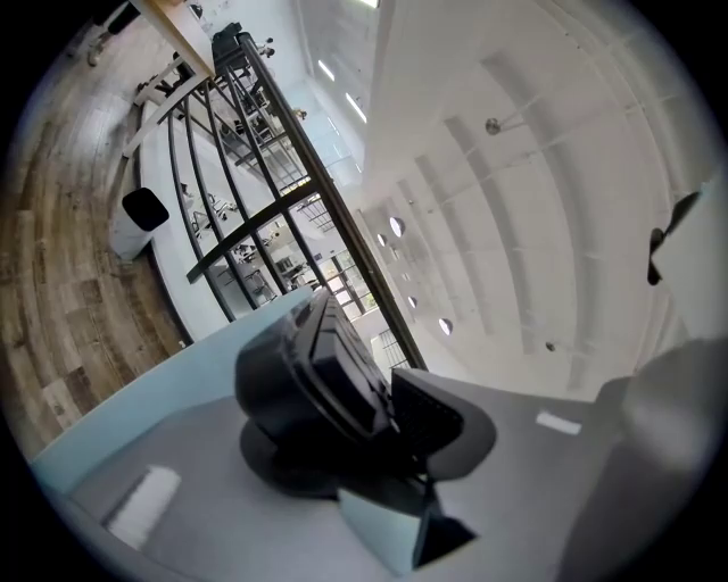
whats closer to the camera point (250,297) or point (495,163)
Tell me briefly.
Point (250,297), it seems.
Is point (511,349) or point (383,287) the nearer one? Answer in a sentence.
That would be point (383,287).
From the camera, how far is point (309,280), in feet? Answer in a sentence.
It's roughly 22.2 ft from the lens.
